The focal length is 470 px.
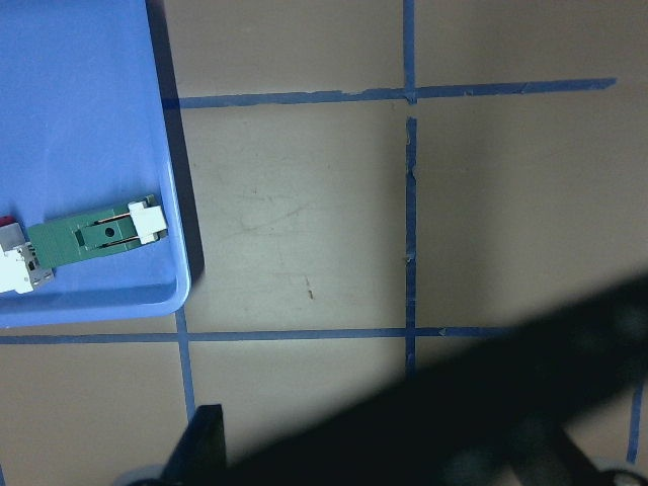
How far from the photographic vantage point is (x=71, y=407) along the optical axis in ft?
1.721

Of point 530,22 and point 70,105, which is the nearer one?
point 530,22

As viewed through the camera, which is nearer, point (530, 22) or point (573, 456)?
point (573, 456)

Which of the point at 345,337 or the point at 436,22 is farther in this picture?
the point at 345,337

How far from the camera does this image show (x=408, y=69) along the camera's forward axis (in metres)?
0.425

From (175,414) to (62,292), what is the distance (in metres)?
0.180

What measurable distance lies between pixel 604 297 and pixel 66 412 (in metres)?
0.593

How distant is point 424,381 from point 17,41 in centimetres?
51.9

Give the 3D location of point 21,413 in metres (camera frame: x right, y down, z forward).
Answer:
(-0.348, 0.195, 0.529)

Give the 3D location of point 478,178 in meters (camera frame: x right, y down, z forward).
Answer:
(0.143, -0.061, 0.446)

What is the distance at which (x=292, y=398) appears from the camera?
1.676 feet

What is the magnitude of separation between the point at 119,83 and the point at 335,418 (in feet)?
1.330

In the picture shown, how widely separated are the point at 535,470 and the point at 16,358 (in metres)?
0.571

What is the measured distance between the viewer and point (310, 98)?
43.4 cm

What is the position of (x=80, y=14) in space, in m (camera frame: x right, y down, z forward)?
(-0.225, -0.207, 0.423)

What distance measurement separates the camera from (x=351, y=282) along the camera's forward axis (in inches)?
18.77

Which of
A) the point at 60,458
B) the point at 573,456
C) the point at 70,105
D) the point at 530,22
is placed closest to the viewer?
the point at 573,456

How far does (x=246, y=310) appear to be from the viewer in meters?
0.488

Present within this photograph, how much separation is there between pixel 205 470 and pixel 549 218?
42.9 cm

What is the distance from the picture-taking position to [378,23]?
416mm

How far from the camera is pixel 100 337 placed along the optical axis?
1.648 feet

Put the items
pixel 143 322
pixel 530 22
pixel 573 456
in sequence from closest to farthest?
pixel 573 456 → pixel 530 22 → pixel 143 322

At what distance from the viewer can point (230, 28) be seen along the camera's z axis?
1.385ft
